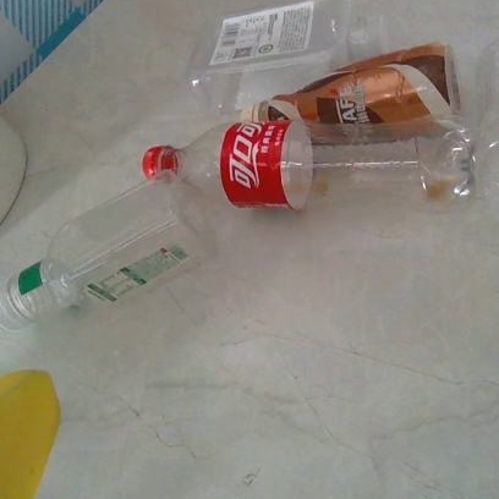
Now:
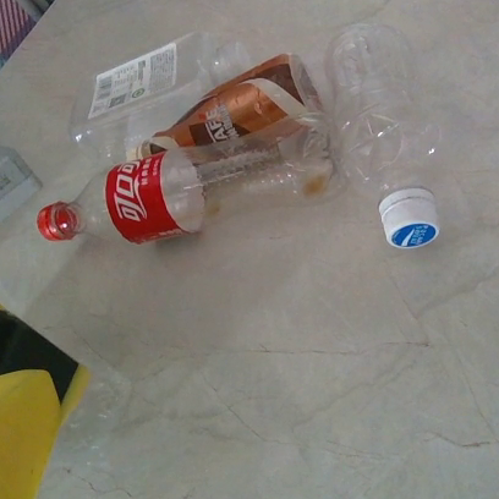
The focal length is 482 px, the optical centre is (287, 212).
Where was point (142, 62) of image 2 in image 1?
[274, 16]
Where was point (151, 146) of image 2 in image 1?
[269, 108]
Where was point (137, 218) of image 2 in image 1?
[248, 184]
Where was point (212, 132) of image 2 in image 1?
[341, 111]
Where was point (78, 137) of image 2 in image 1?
[195, 82]
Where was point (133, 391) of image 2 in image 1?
[211, 355]
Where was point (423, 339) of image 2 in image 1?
out of view
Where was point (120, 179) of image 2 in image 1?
[239, 140]
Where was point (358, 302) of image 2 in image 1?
[464, 329]
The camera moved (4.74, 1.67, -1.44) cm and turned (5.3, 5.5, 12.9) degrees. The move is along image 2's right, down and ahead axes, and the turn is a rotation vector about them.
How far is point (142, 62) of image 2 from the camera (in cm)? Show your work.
Match in image 1: (274, 16)
Lens distortion: small
Without the rotation = (274, 16) rotated by (-5.3, -5.5, -12.9) degrees = (191, 77)
Disparity in x = 191 − 142 = 49 px
Pixels from centre = 191 − 287 = -96 px
Depth = (focal length × move right − pixels from centre × move ahead) / disparity = (482 × 4.74 − (-96) × (-1.44)) / 49 = (2284.68 − 138.24) / 49 = 2146.44 / 49 = 43.8 cm
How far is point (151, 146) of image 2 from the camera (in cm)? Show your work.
Match in image 1: (269, 108)
Lens distortion: small
Without the rotation = (269, 108) rotated by (-5.3, -5.5, -12.9) degrees = (206, 164)
Disparity in x = 206 − 151 = 55 px
Pixels from centre = 206 − 287 = -81 px
Depth = (focal length × move right − pixels from centre × move ahead) / disparity = (482 × 4.74 − (-81) × (-1.44)) / 55 = (2284.68 − 116.64) / 55 = 2168.04 / 55 = 39.4 cm
